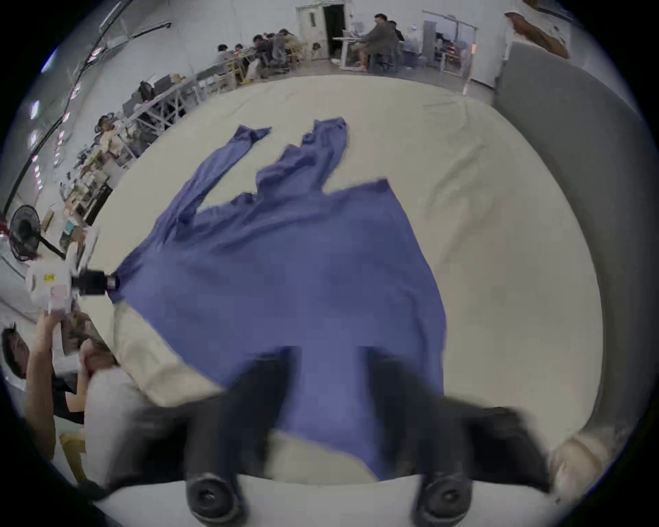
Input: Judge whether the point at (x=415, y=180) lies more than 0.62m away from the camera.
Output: Nope
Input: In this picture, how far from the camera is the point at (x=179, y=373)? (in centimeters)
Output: 20.2
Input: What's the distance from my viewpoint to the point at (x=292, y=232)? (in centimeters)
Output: 28.0
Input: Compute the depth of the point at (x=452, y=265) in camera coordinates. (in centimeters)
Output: 23.8
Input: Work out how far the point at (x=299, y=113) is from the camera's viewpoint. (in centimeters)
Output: 47.9
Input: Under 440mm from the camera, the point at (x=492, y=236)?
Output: Yep
